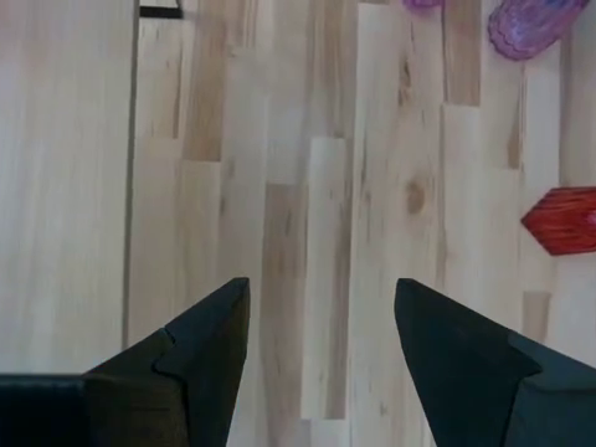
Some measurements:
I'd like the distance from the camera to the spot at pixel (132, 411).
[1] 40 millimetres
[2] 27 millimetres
[1] 40 millimetres
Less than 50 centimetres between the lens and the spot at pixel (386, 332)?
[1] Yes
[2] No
[1] Yes
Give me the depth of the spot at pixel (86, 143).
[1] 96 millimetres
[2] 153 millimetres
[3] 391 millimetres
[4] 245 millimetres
[4] 245 millimetres
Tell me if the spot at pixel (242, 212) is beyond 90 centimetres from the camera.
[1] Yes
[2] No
[2] No
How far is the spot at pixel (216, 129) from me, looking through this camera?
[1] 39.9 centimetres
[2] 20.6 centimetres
[1] 39.9 centimetres
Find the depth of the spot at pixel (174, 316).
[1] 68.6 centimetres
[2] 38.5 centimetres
[2] 38.5 centimetres
